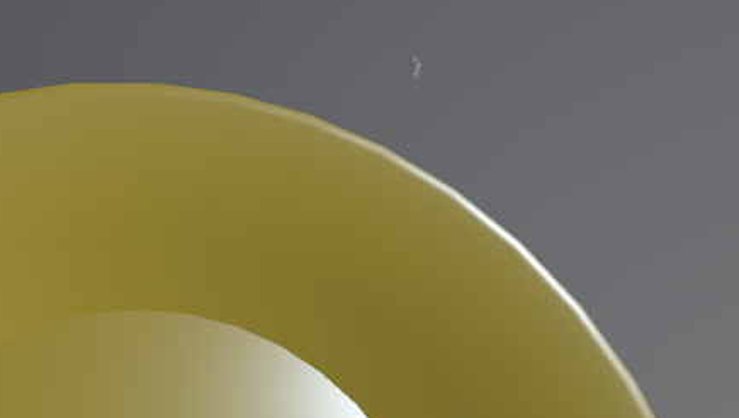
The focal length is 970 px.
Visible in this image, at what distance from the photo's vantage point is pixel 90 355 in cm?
18.1

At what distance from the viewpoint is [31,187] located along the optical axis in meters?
0.182

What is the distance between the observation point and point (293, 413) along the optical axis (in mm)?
188

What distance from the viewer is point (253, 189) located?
0.645 feet

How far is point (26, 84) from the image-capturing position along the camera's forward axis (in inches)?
8.36

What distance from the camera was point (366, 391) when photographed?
194 millimetres

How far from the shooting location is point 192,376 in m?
0.186

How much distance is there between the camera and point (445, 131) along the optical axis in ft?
0.790
